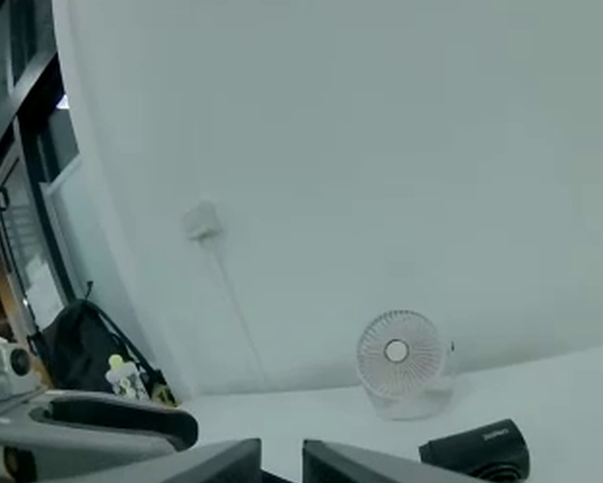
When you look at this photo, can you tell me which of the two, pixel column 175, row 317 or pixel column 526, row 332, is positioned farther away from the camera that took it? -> pixel column 175, row 317
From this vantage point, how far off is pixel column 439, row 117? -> 58.5 centimeters
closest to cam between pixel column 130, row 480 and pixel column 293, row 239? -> pixel column 130, row 480
